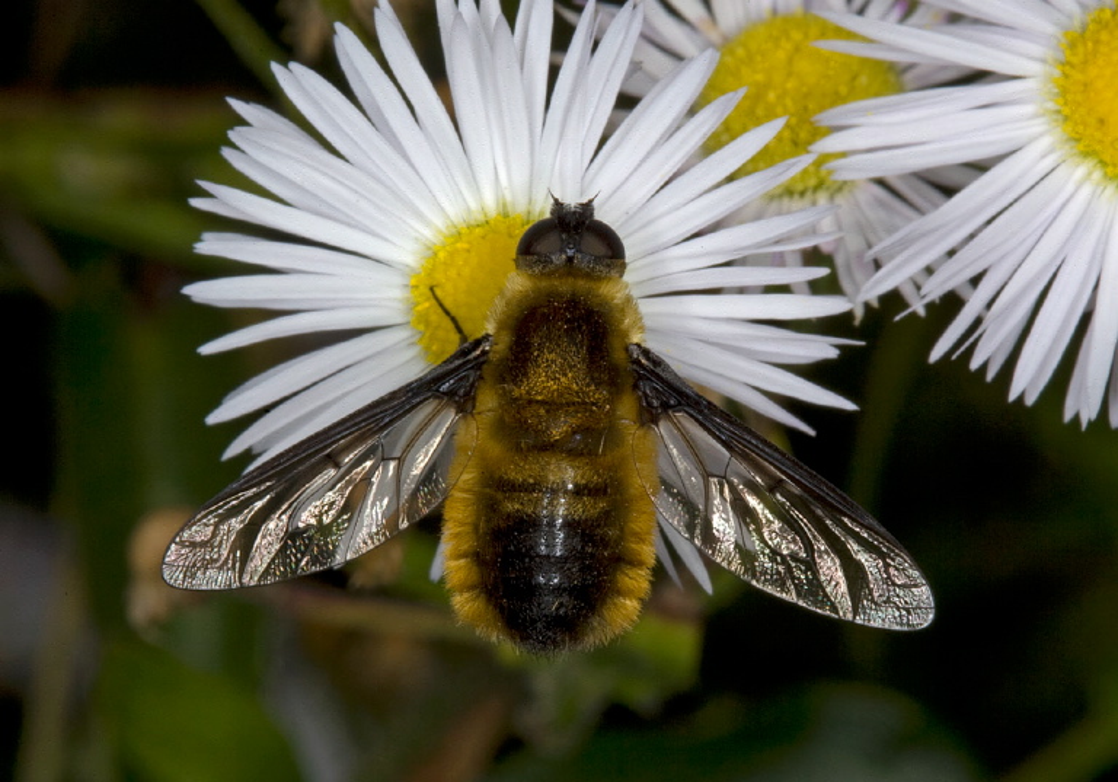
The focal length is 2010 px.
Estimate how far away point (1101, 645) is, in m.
0.084
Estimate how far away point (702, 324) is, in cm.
6.8
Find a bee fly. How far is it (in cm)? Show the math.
Location: (553, 475)
Edge pixels: (221, 492), (909, 557)
Span in pixels = √((909 - 221)² + (557 - 492)²) = 691 px
Actual span ≈ 2.1 cm
Distance = focal length · actual span / span in pixels = 2010 · 2.1 / 691 = 6.1 cm
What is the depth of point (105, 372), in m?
0.089
